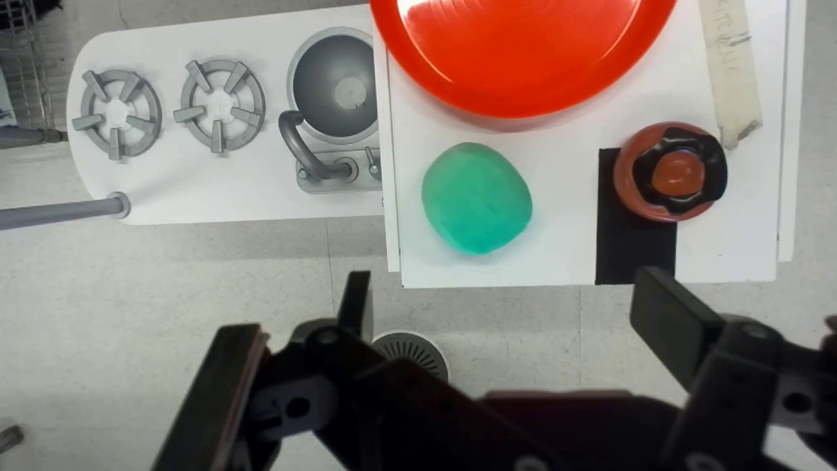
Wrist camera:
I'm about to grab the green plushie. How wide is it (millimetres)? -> ~56 mm
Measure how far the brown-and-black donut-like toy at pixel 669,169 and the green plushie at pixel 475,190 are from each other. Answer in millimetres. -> ~114 mm
